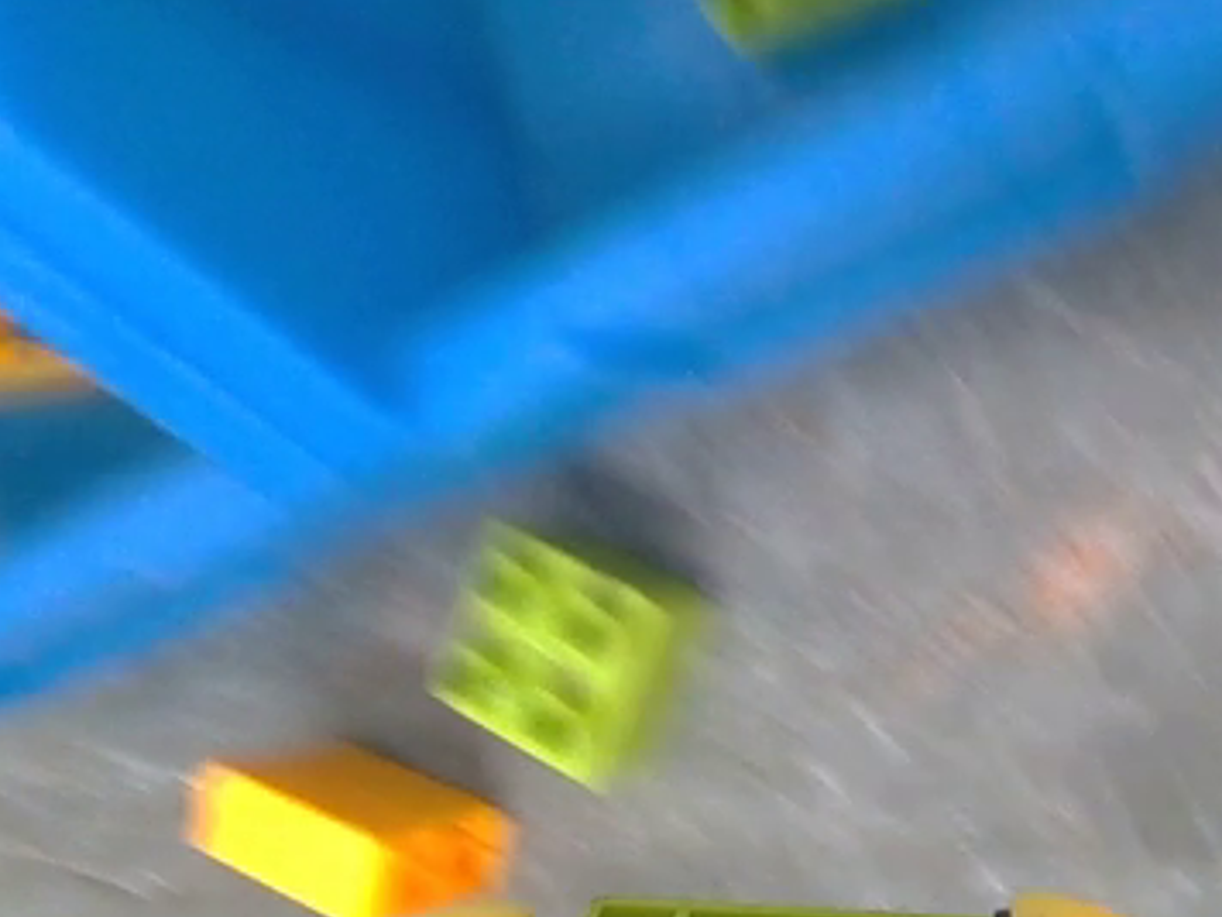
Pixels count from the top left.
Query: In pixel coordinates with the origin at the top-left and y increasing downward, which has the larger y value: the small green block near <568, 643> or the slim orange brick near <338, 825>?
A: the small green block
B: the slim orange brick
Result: B
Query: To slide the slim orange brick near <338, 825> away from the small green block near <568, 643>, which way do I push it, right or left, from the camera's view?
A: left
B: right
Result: A
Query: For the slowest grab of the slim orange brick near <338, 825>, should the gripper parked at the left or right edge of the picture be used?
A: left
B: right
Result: B
